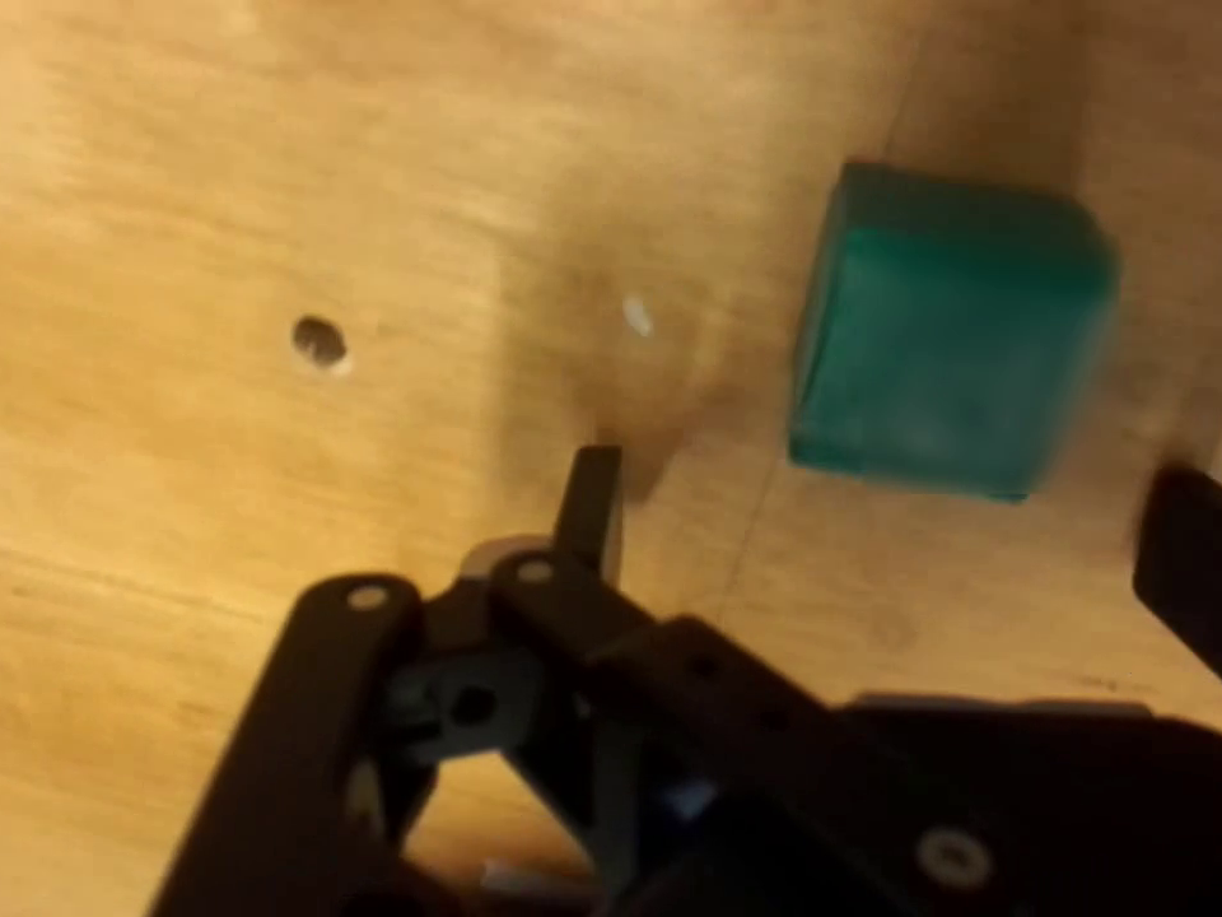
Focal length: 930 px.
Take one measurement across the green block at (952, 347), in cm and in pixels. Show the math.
Real size ≈ 4.2 cm
Edges: (928, 488), (982, 182)
Size in the image = √((982 − 928)² + (488 − 182)²) = 311 px
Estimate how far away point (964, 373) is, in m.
0.114
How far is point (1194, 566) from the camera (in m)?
0.134
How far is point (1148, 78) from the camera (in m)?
0.122
